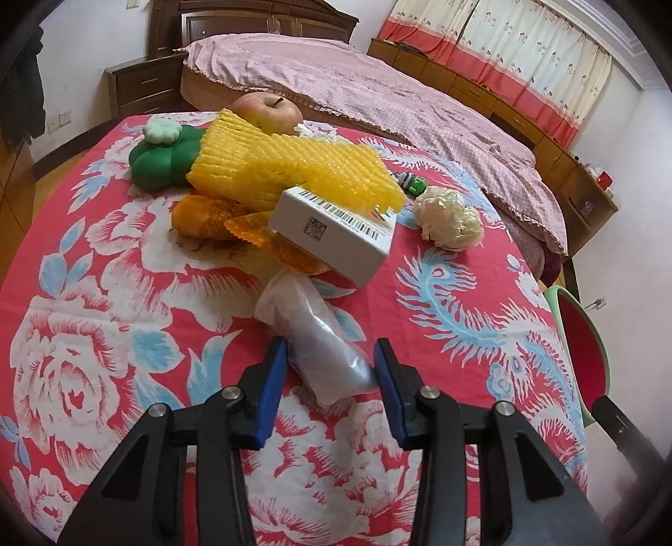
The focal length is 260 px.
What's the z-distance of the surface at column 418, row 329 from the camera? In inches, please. Approx. 6.4 in
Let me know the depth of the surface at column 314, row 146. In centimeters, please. Approx. 12.6 cm
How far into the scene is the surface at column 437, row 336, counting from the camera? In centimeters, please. Approx. 16.4 cm
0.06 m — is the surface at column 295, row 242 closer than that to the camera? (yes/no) No
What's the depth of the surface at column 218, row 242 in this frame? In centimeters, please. Approx. 16.0 cm
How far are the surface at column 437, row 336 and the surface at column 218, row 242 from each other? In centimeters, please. Approx. 16.1 cm
